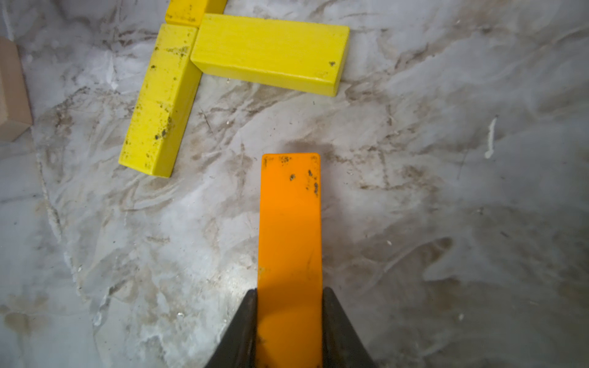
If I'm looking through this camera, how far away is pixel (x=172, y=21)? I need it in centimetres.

13 cm

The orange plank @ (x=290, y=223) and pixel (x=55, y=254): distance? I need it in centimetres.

19 cm

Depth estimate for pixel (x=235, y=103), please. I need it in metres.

0.13 m

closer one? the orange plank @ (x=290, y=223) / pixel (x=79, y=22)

the orange plank @ (x=290, y=223)

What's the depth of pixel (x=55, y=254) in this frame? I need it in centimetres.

15 cm

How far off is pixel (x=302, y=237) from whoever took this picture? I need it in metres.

0.09 m

